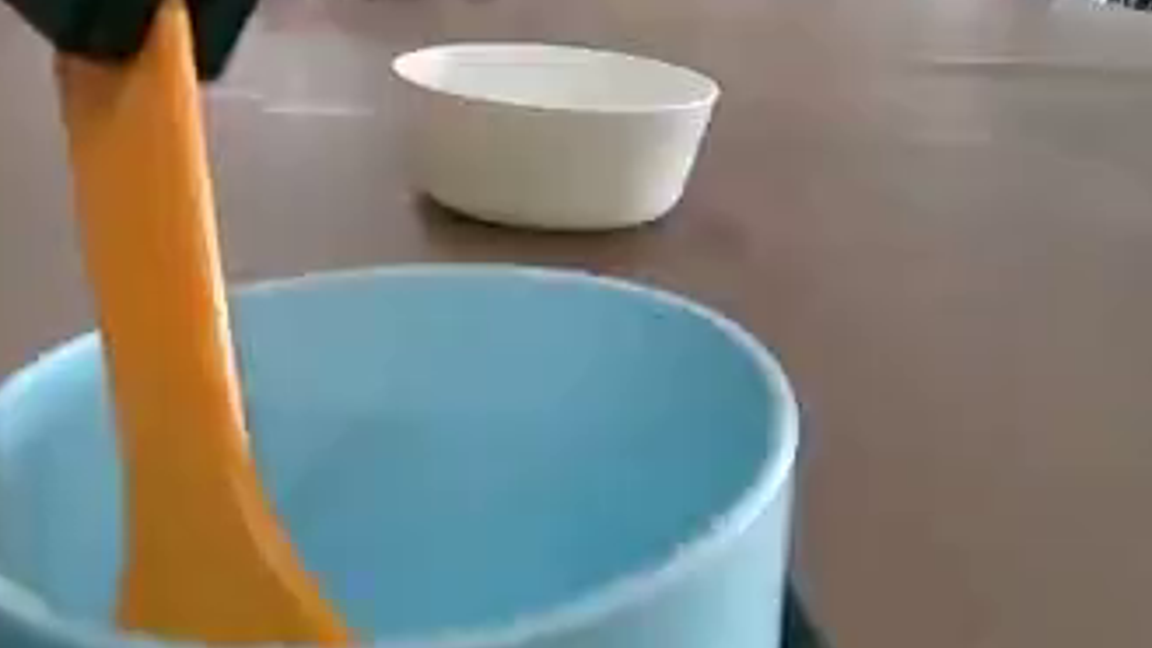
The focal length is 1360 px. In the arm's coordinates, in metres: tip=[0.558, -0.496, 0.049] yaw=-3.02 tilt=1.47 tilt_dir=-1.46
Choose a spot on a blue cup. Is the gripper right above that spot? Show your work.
Blue cup: at (530, 471)
Spot straight below the gripper: (420, 582)
Offset right in the image ≈ 0.012 m
Offset up in the image ≈ -0.004 m
Image right, in the arm's axes = (cos(yaw), sin(yaw)) = (cos(-3.02), sin(-3.02)) = (-0.993, -0.121)
Image up, in the arm's axes = (-sin(yaw), cos(yaw)) = (0.121, -0.993)
Move = offset right × image right + offset up × image up = 0.012 × (-0.993, -0.121) + (-0.004) × (0.121, -0.993) = (-0.012, 0.003) m
Target = tip + move = (0.558, -0.496) + (-0.012, 0.003) = (0.546, -0.493) m
Distance to move = √((-0.012)² + 0.003²) = 0.012 m
Lined up (within 0.02 m)? 0.012 < 0.02, so yes
